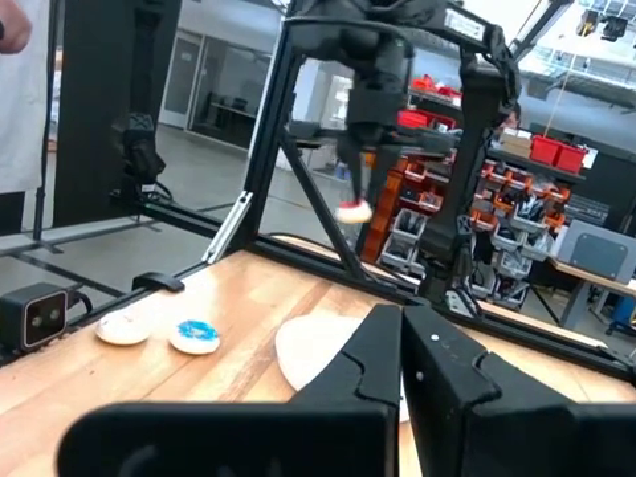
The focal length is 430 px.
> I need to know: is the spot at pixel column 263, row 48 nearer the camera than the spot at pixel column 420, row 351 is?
No.
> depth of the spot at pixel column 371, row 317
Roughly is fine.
0.1 m.
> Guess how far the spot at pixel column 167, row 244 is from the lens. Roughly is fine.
2.9 m.
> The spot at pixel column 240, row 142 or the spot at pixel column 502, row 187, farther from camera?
The spot at pixel column 240, row 142.
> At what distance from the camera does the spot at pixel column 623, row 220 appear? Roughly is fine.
3.4 m.
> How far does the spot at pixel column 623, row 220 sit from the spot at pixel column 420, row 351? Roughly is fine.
4.2 m.
